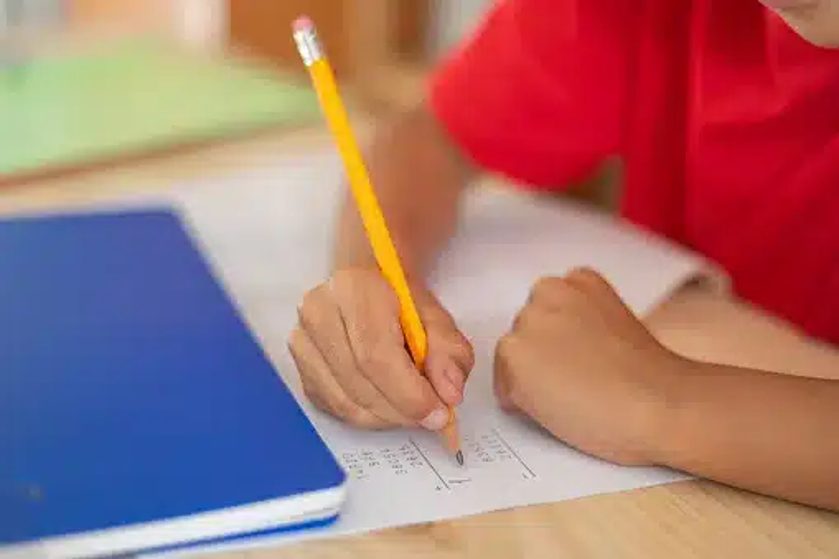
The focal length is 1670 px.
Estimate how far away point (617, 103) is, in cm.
85.8
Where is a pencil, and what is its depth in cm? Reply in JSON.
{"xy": [366, 205], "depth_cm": 61.2}
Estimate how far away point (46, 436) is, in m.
0.57
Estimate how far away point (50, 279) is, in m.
0.70
